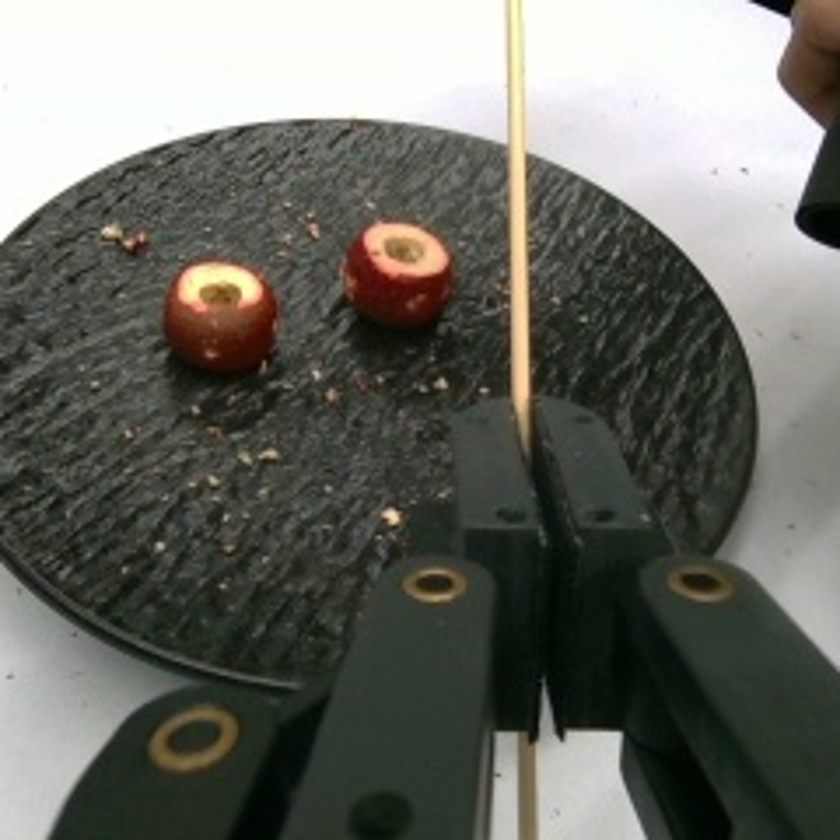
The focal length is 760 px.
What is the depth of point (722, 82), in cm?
38.5
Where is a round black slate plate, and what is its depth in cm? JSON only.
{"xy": [183, 498], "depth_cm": 17.2}
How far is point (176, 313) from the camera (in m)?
0.20
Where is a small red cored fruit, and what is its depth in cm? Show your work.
Location: (218, 323)
Endpoints: (166, 318), (278, 318)
Size in the image = 278 − 166 = 112 px
Real size ≈ 2.8 cm
Depth = focal length × real size / size in the image = 760 × 2.8 / 112 = 19.0 cm
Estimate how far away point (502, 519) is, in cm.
8.0
